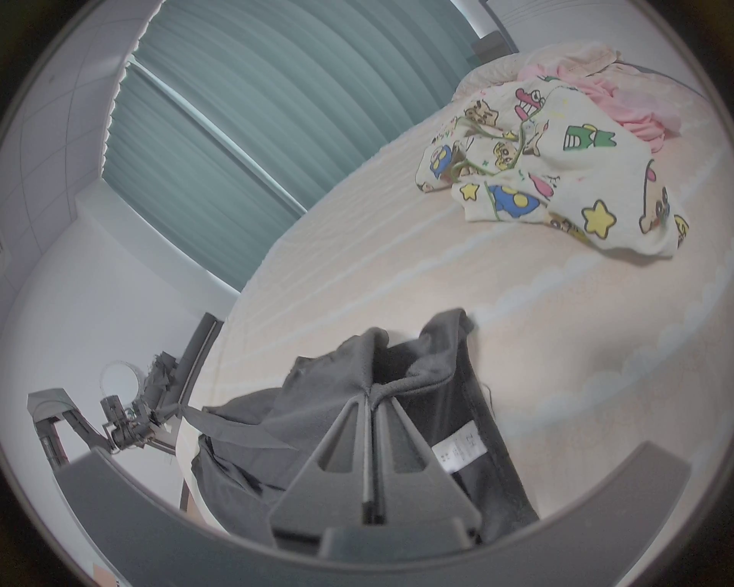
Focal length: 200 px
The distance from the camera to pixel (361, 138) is 1.151 m.
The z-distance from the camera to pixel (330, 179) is 1.382 m.
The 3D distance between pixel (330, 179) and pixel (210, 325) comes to 2.001 m.
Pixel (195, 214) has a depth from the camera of 1.511 m.
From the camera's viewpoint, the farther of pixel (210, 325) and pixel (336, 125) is pixel (210, 325).
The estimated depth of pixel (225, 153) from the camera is 1.167 m.
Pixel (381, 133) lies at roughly 1.127 m from the camera.
